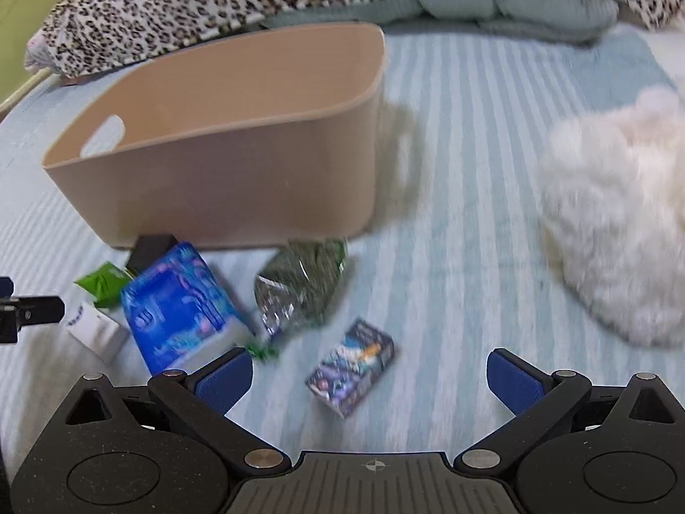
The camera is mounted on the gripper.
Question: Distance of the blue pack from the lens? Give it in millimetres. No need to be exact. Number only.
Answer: 203

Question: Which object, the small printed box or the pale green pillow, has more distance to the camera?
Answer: pale green pillow

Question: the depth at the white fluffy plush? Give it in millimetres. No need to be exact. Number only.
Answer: 161

